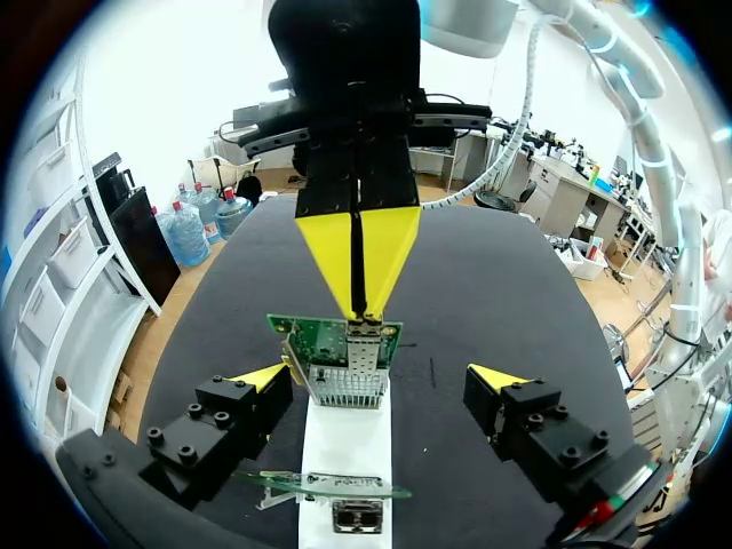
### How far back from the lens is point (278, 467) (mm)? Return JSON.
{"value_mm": 160}

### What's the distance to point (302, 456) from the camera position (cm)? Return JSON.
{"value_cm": 17.2}

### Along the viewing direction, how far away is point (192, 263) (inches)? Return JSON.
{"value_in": 53.7}

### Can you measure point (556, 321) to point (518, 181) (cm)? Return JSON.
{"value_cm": 205.2}

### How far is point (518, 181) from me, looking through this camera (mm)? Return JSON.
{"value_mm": 1800}

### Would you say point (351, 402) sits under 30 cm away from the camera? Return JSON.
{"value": true}

